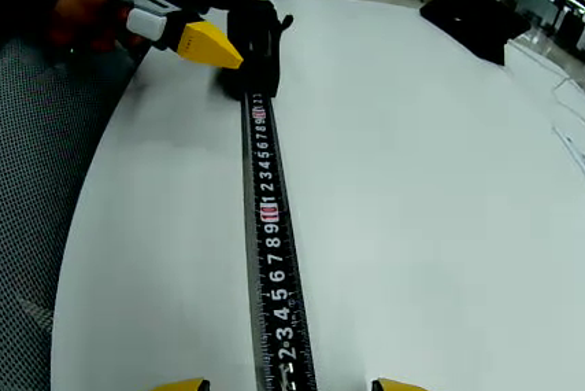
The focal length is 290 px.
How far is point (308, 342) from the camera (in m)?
0.13
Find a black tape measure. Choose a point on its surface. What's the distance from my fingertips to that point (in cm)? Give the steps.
Where the fingertips would meet: at (299, 371), depth ≈ 12.5 cm
Black tape measure: at (282, 346), depth ≈ 13.0 cm
Forward = object depth - fingertip depth = 13.0 - 12.5 = 0.5 cm
Right of the fingertips ≈ -0.8 cm
Down from the fingertips ≈ -1.1 cm
Total distance = sqrt(forward^2 + right^2 + down^2) = sqrt(0.5^2 + (-0.8)^2 + (-1.1)^2) = 1.4 cm
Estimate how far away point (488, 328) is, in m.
0.14
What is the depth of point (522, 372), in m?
0.13
